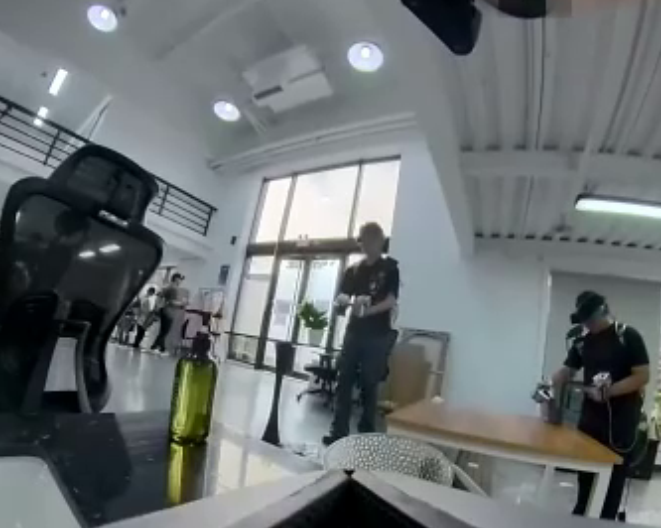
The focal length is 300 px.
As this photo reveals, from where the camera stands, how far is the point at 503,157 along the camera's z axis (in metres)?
2.504

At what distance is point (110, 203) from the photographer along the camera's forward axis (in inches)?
28.98

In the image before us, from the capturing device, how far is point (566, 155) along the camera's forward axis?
2.236 m

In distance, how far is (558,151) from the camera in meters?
2.279

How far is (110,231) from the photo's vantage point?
2.464 feet
